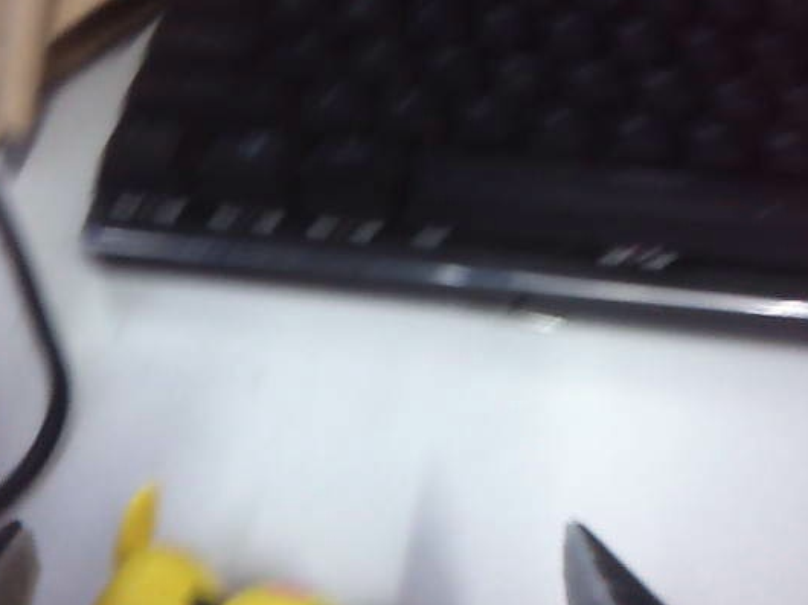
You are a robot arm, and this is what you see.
Q: left or right to line up w/ the doll at (189, 582)?
A: Pretty sure it's left.
Q: vertical distance from gripper axis to the doll at (189, 582) (gripper frame) in millimeters?
A: Jog 35 mm down.
Q: distance camera the doll at (189, 582)
Give it in millimeters.
A: Somewhere near 128 mm.
